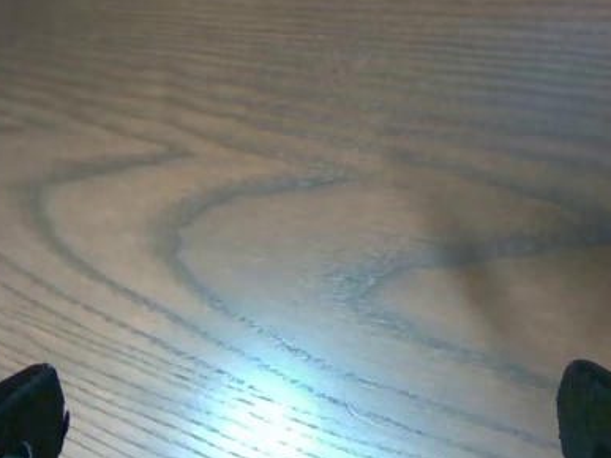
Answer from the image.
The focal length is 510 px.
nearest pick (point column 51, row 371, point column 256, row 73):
point column 51, row 371
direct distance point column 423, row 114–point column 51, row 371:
16.7 cm
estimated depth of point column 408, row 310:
20.2 cm
